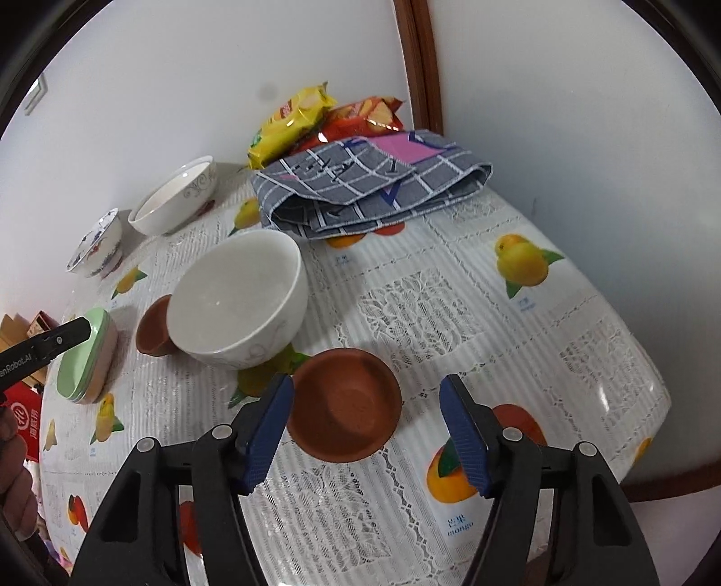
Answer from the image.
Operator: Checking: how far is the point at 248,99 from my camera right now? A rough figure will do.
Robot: 0.40 m, roughly.
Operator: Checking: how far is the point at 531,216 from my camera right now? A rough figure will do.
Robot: 0.40 m, roughly.
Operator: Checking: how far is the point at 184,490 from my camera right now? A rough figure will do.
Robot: 0.15 m, roughly.
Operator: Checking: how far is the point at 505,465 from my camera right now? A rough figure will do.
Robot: 0.06 m, roughly.
